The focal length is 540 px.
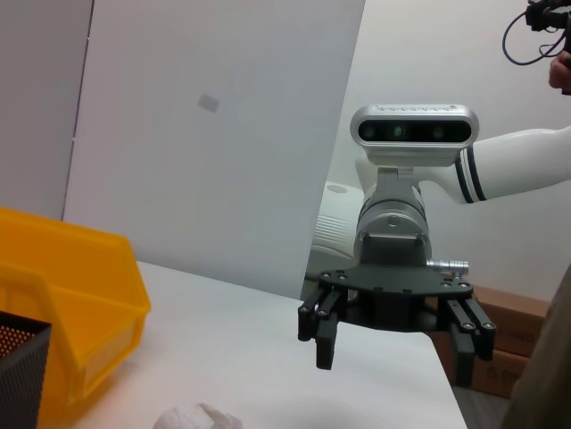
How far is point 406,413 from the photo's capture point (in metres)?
0.544

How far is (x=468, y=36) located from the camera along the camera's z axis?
102.30 inches

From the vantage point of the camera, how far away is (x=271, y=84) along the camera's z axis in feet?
2.724

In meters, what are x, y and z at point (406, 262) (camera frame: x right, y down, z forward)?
(0.096, 0.034, 0.411)

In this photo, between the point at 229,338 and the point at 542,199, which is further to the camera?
the point at 542,199

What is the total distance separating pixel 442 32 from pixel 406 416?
2420mm

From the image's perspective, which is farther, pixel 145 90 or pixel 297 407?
pixel 145 90

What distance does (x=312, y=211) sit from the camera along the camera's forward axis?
2.791 ft

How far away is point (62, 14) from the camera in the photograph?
761mm

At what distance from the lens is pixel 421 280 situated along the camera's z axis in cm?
38.0

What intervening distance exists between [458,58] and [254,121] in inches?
81.99

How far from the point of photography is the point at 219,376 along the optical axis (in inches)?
21.14

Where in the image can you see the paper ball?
[196, 417]

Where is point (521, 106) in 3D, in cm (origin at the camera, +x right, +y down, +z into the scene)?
(116.0, -52.9, 263.1)

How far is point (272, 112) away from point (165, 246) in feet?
0.902

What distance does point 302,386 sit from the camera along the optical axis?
0.552m

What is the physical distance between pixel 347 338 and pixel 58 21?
582mm

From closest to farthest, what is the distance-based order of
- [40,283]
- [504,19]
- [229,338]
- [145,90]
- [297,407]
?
[40,283], [297,407], [229,338], [145,90], [504,19]
